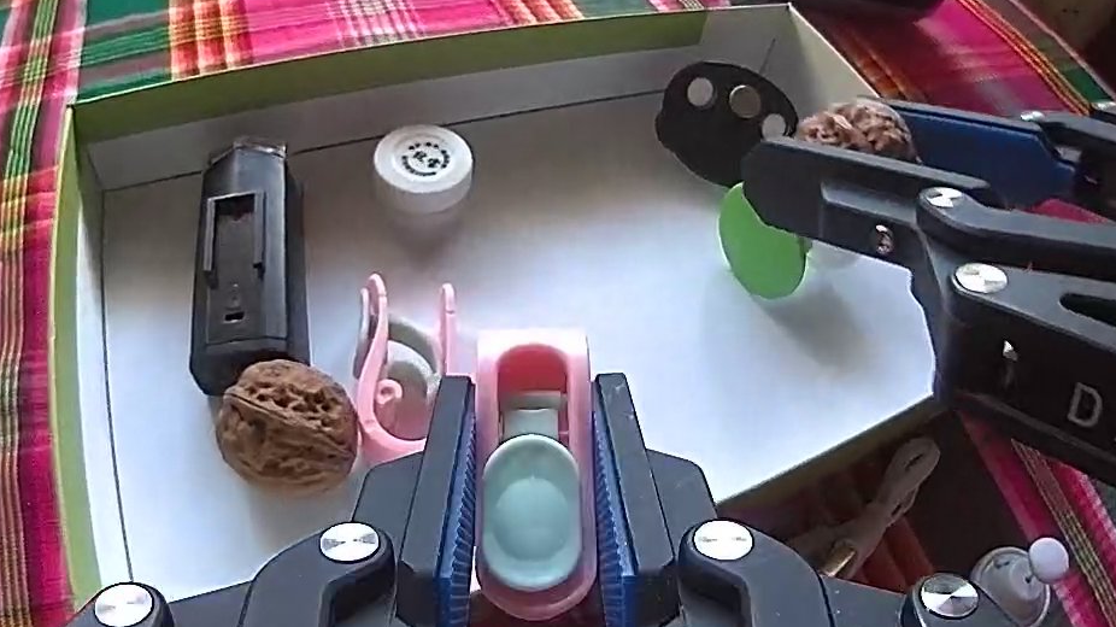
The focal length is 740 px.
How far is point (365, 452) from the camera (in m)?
0.149
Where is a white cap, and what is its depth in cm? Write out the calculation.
Pixel: (424, 169)
Endpoints: (375, 171), (473, 171)
Size in pixels = 473 - 375 = 98 px
Physical size ≈ 2.6 cm
Depth = focal length × physical size / size in pixels = 740 × 2.6 / 98 = 19.6 cm
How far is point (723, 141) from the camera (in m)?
0.226
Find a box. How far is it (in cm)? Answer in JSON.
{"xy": [586, 229], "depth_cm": 21.1}
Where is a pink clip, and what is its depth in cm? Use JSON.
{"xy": [392, 420], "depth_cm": 15.1}
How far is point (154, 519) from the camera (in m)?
0.137
